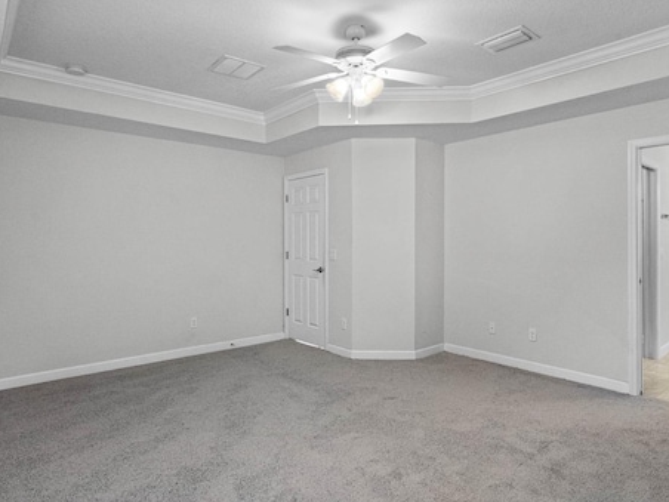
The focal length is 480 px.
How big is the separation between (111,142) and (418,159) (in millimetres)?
3125

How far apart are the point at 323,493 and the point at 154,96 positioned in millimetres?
3718

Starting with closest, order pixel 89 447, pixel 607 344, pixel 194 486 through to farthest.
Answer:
1. pixel 194 486
2. pixel 89 447
3. pixel 607 344

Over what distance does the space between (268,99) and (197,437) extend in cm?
311

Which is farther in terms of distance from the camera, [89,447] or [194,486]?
[89,447]

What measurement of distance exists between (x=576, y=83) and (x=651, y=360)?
3.18 metres

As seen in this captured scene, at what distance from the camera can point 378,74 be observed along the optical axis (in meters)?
3.21

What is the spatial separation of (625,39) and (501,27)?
91 centimetres

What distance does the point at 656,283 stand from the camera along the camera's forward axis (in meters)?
5.03

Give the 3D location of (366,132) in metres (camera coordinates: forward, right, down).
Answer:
(4.81, 0.33, -1.21)

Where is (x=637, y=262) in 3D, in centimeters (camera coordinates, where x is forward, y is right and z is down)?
(384, 250, 9)

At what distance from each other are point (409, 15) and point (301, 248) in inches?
135

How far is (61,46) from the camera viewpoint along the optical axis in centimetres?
339

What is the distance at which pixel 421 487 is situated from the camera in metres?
2.47

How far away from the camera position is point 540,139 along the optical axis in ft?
14.4

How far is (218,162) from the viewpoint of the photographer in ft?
18.2

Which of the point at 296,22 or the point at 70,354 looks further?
the point at 70,354

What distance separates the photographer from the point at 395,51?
2.70 metres

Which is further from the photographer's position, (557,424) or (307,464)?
(557,424)

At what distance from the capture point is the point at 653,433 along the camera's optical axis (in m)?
3.09

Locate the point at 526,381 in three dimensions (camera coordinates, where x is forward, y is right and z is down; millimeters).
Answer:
(4207, 1704, 1150)

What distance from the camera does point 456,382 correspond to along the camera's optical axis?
4202 millimetres

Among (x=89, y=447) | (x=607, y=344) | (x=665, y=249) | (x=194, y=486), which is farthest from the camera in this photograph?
(x=665, y=249)
